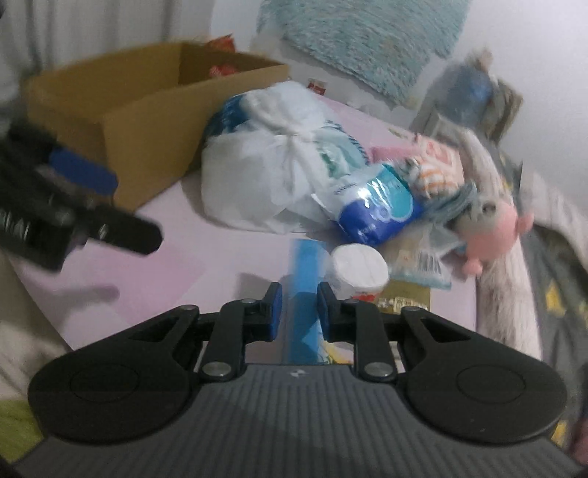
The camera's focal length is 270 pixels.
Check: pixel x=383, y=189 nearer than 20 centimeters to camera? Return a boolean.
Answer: False
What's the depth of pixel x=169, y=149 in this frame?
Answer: Approximately 27.9 centimeters.
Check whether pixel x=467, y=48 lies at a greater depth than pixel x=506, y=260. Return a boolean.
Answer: True
